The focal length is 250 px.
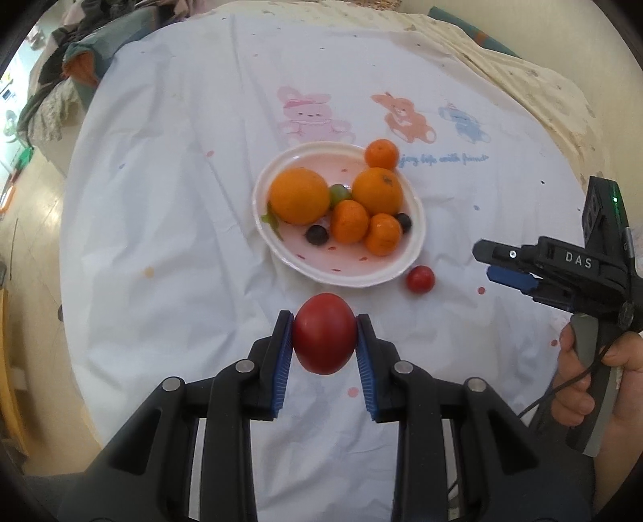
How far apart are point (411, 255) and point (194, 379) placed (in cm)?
24.5

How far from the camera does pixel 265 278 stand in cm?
22.9

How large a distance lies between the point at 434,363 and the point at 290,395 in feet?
0.49

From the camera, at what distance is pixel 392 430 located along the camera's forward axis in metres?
0.18

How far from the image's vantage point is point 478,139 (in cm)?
39.5

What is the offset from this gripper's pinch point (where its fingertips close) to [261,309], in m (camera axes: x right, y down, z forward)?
(-0.056, 0.012, 0.086)

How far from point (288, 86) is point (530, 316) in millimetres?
539

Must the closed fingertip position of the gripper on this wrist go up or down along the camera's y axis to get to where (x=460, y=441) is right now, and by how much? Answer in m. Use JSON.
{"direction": "down", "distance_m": 0.019}

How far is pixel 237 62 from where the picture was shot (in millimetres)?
352

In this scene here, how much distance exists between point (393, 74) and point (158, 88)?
490 millimetres

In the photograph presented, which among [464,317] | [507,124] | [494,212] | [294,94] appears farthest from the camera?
[507,124]

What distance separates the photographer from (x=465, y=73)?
517 mm

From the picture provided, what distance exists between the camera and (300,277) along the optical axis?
24.1cm

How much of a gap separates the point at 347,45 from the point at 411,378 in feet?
2.40

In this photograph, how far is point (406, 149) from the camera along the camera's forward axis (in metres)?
0.34

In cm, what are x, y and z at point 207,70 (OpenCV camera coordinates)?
(-22.0, -36.0, 33.3)

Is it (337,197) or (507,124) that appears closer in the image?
(337,197)

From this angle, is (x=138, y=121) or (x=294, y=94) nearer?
(x=138, y=121)

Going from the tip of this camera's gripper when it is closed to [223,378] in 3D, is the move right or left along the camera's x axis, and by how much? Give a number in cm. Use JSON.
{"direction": "left", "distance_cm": 3.2}

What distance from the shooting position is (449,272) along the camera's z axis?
10.80 inches

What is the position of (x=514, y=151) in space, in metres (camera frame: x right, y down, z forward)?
(0.443, -0.245, 0.406)

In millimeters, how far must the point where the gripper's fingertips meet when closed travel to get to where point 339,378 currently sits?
110

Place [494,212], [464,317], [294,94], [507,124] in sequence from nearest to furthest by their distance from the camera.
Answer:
[464,317]
[494,212]
[294,94]
[507,124]

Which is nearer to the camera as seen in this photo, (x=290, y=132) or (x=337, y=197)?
(x=337, y=197)

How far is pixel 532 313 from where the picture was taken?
256mm

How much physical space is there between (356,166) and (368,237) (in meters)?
0.12

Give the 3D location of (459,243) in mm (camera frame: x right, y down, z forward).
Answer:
(180, -19, 292)
